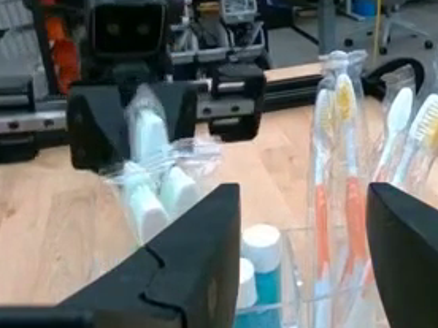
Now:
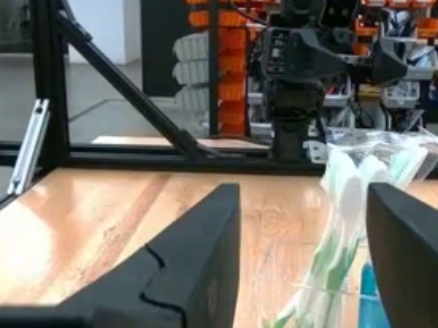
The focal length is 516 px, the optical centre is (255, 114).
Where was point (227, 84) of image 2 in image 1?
[55, 22]
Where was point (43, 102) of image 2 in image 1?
out of view
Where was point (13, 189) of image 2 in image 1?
out of view
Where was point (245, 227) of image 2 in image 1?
[78, 215]
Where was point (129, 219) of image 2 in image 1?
out of view
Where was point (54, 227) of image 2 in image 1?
out of view
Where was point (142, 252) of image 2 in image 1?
on the gripper
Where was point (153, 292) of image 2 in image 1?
on the gripper
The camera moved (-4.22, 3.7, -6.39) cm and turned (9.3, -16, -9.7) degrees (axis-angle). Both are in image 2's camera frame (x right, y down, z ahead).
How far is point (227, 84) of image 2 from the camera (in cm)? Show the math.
Match in image 1: (55, 22)
Lens distortion: small
Corrected for the turn = (55, 22) rotated by (-9.3, 16, 9.7) degrees = (220, 92)
Shift in y = 92 - 84 = 8 px, too small to triangulate
Depth ≈ 287.3 cm
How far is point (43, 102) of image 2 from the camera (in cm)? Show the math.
Match in image 1: out of view, so can't triangulate
Depth ≈ 75.5 cm
